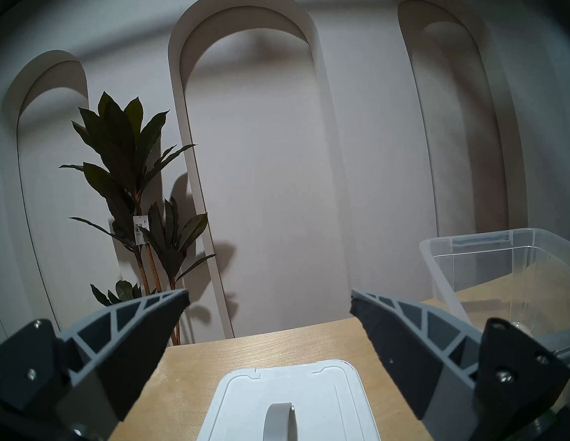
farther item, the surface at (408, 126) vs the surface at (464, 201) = surface at (464, 201)
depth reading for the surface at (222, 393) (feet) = 1.1
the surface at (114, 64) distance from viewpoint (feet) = 3.7
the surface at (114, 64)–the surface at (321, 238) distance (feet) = 5.1
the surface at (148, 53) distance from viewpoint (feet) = 3.8
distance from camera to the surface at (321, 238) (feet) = 4.9
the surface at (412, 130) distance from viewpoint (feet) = 4.3
